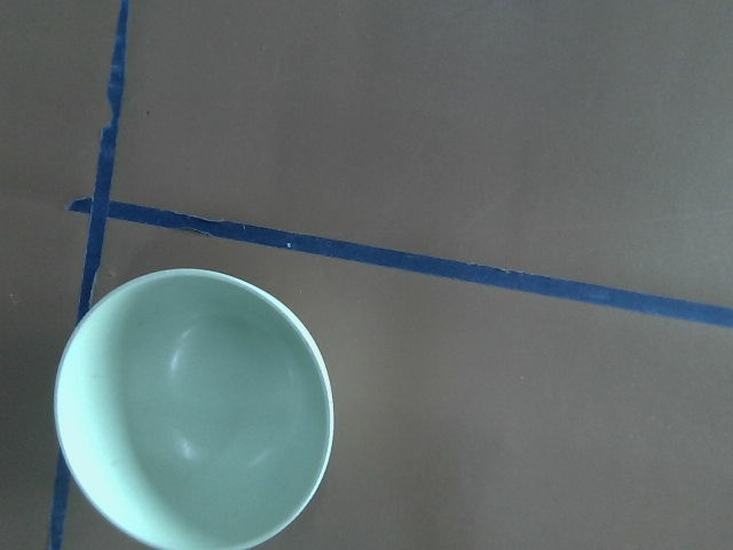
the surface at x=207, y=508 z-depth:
10.6 in
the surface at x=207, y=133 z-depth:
11.5 in
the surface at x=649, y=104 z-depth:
10.5 in
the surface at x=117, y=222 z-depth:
11.9 in
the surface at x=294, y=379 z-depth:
11.2 in
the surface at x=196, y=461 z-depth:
11.4 in
